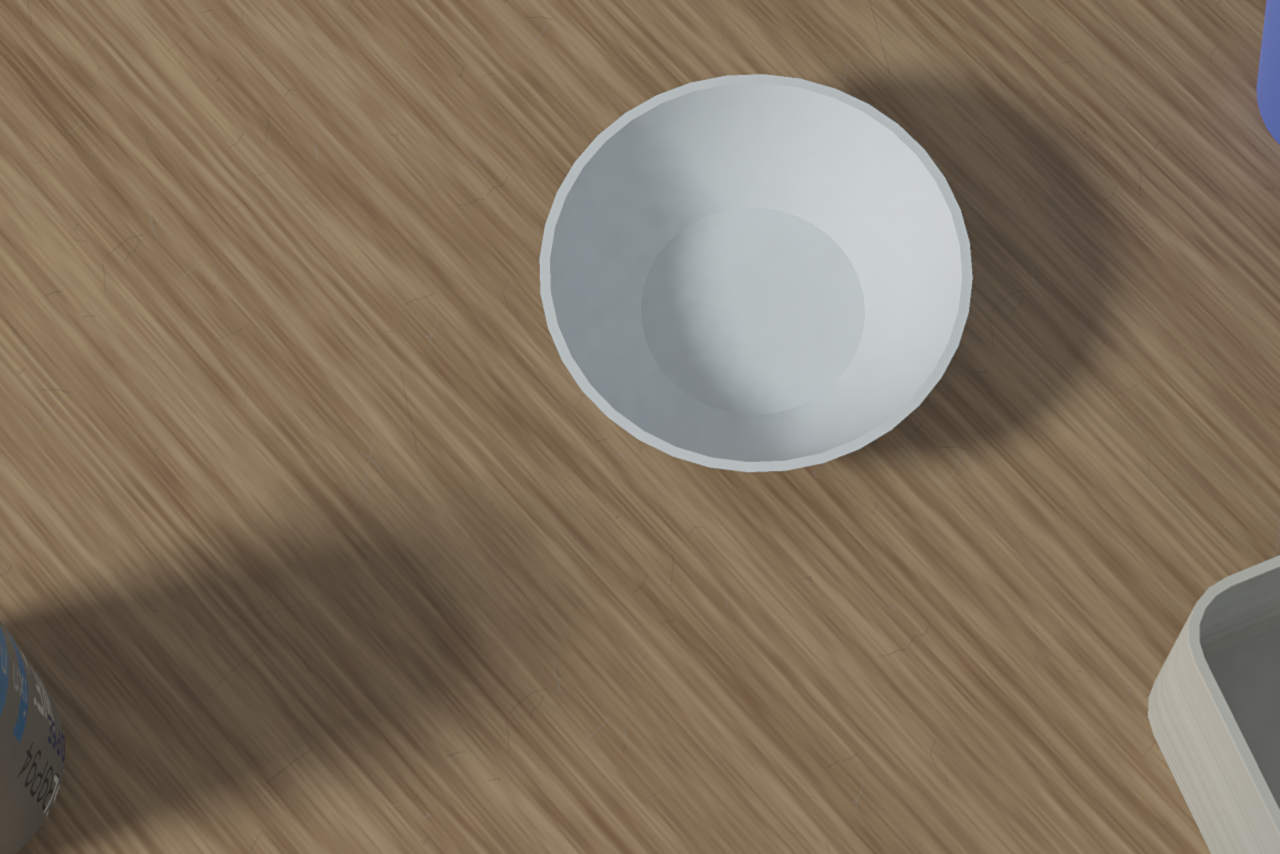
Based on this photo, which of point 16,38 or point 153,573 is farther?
point 16,38

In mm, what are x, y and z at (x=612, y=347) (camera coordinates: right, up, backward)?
(-8, 24, -935)

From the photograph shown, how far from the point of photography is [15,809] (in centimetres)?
86.6

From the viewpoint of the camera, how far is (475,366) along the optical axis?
947mm

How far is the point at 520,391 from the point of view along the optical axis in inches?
37.18

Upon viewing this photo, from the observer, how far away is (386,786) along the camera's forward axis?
0.902 meters

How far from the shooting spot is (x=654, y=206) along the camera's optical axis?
95.3 cm

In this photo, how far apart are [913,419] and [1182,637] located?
126 millimetres

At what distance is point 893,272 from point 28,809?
299 mm

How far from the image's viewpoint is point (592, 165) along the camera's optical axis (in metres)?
0.934

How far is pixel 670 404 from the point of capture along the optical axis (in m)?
0.933

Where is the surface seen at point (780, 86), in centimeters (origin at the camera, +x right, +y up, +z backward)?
(4.2, 10.2, -94.0)

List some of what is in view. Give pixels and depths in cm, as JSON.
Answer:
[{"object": "bowl", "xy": [755, 273], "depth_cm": 95.3}]

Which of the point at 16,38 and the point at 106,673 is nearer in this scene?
the point at 106,673

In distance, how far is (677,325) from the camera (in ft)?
3.107

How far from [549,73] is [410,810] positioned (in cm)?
23.8

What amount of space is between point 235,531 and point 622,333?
0.129 meters

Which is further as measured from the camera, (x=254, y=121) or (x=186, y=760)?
(x=254, y=121)
